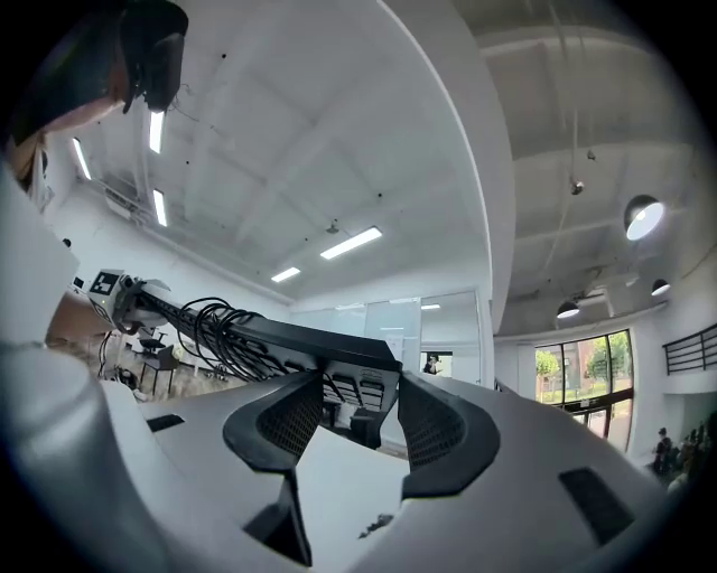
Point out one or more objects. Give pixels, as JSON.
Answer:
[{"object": "keyboard", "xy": [292, 341]}]

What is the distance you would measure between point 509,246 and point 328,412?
3.50 meters

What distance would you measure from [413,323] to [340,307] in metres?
1.85

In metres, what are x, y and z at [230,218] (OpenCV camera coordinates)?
(-3.191, -1.745, 3.422)

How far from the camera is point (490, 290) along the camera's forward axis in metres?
2.07

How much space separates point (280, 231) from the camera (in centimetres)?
366.6

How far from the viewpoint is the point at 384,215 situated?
293.4 cm

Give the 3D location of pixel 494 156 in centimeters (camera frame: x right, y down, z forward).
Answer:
(70.4, -69.3, 60.0)

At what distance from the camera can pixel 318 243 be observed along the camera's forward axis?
3.89 meters

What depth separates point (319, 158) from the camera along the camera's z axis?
2170mm

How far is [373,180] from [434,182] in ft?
3.09

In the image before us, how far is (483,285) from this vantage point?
2.17m

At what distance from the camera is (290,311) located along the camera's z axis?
221.25 inches

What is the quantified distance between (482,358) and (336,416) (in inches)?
107.51

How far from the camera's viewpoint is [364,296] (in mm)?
3673

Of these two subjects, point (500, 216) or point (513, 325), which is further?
point (513, 325)

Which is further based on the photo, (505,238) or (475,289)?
(475,289)

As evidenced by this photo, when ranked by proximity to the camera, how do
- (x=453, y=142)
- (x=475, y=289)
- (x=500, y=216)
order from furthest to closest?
1. (x=475, y=289)
2. (x=453, y=142)
3. (x=500, y=216)
